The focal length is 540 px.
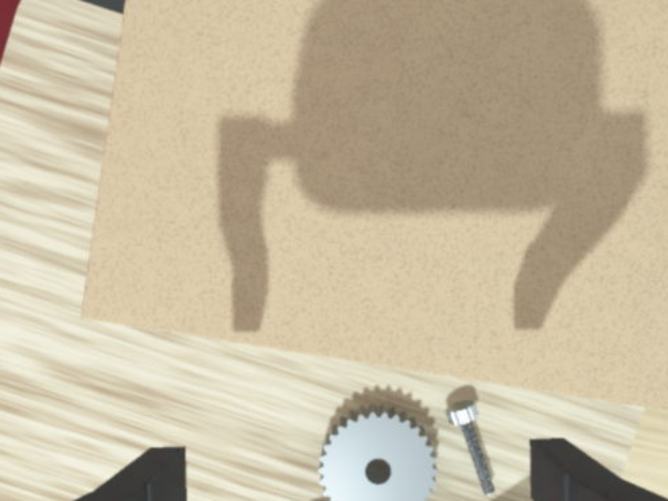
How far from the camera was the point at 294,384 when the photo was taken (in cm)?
25.7

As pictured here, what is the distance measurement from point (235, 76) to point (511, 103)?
0.348ft

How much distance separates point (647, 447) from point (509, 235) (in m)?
0.138

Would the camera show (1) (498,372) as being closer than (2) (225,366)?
Yes

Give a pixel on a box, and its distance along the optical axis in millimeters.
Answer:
(450, 162), 204 millimeters

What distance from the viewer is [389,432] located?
0.783ft

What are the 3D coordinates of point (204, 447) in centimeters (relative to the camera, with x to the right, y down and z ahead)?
(-6.3, 9.6, 26.0)

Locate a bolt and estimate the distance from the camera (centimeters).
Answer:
(463, 418), 23.8 centimeters

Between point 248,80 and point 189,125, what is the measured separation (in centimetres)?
2.9

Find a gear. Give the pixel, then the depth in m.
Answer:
[387,484], 0.238 m

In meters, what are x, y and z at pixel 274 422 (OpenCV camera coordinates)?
(-0.029, 0.083, 0.258)

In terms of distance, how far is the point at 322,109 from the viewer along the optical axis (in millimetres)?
208

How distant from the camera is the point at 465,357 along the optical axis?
0.203 m

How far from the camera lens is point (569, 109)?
0.663 ft

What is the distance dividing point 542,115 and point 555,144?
0.012m

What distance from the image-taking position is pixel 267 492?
258 millimetres

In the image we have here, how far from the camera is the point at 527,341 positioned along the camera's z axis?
0.202 meters

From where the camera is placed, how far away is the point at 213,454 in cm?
25.9
